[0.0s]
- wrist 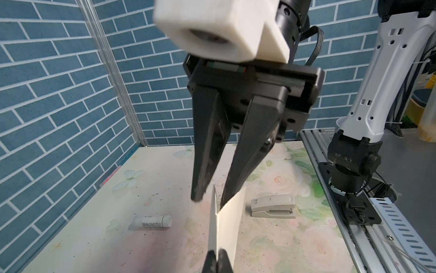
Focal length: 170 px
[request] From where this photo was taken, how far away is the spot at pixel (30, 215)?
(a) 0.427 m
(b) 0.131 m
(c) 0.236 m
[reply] (a)
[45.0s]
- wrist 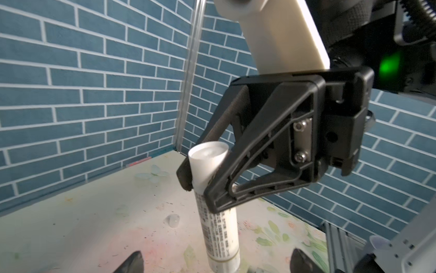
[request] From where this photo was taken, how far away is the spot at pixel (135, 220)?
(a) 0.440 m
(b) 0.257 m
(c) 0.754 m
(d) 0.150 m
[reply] (a)
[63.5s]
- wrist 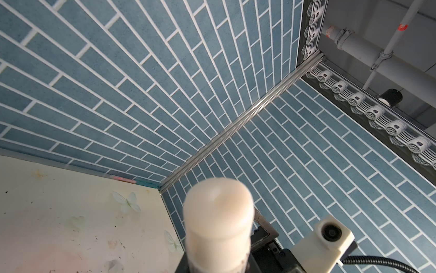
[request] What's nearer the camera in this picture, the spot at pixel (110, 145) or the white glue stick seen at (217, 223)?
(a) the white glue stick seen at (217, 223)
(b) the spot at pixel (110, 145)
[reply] (a)
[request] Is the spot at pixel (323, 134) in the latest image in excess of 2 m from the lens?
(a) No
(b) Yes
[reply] (a)
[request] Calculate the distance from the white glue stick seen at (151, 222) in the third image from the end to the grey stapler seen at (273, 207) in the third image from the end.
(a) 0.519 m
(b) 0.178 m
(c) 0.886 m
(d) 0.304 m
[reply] (d)
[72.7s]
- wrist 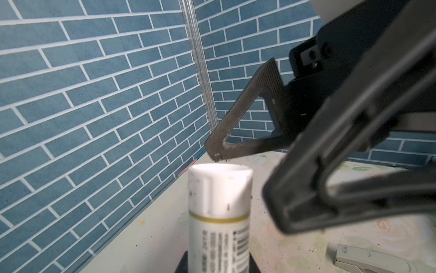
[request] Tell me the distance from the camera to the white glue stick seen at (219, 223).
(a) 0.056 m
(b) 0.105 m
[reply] (a)
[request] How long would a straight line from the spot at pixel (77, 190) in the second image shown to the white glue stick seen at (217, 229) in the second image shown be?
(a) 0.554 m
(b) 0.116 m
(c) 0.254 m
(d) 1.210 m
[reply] (a)
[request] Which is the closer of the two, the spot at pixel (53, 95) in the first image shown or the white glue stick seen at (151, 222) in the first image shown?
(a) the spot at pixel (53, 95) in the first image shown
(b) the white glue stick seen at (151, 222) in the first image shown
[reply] (b)
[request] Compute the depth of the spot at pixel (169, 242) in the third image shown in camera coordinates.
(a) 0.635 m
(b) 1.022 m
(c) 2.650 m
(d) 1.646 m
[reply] (a)
